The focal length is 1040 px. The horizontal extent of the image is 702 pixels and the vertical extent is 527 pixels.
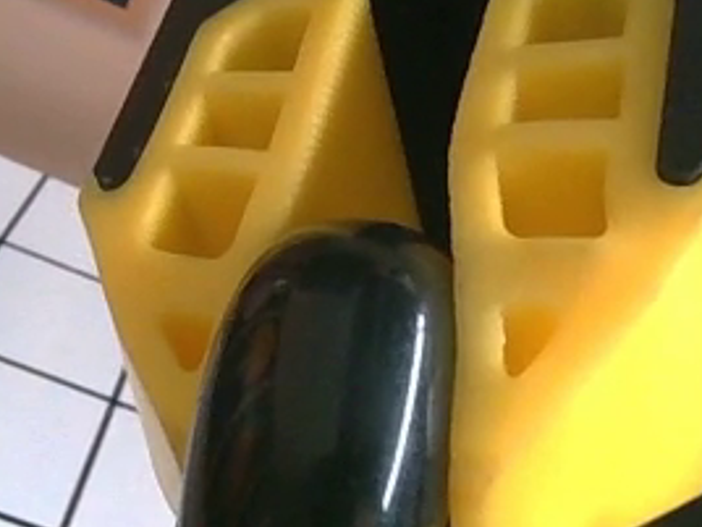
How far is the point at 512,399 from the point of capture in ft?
0.267

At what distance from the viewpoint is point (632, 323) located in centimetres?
8.3

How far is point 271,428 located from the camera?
71 millimetres

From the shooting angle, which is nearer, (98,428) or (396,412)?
(396,412)

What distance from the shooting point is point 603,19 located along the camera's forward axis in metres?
0.107

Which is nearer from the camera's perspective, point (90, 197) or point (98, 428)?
point (90, 197)

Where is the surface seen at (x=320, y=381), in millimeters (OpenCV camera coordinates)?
(-2, 8, 72)

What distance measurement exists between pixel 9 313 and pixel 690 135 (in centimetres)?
54.9

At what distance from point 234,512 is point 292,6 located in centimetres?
6.9

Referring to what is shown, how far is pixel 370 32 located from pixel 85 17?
65.1 centimetres

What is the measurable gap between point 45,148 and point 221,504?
74.4 cm

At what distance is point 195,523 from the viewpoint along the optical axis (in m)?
0.072

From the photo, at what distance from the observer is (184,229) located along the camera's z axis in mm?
111

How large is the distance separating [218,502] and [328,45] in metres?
0.060

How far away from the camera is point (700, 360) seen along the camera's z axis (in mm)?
90

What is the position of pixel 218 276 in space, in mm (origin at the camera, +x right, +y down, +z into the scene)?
(-13, 1, 100)

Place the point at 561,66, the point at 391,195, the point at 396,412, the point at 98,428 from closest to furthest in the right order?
the point at 396,412, the point at 561,66, the point at 391,195, the point at 98,428

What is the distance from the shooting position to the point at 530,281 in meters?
0.087

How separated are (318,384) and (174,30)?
6.7 cm

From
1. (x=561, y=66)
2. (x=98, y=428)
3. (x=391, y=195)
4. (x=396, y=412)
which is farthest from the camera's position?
(x=98, y=428)

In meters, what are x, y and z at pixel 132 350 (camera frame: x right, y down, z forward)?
(-0.021, 0.008, 0.099)

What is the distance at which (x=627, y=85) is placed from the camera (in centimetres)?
9.6
